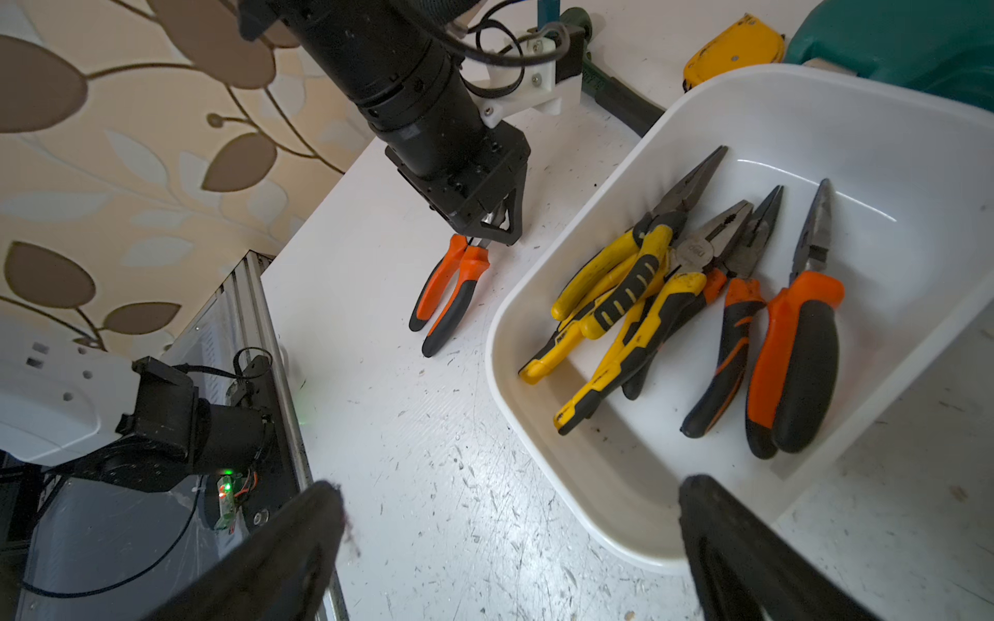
Determine the lateral and vertical displacement of the end effector required to align it with the white box located at (887, 128) in the gripper's own frame. Answer in centimeters. Leave out the unit. Count right and down as positive.

[18.8, -8.4]

Along the approach direction, how far must the gripper still advance to reach the white box located at (887, 128)? Answer in centimeters. Leave out the unit.

12.8

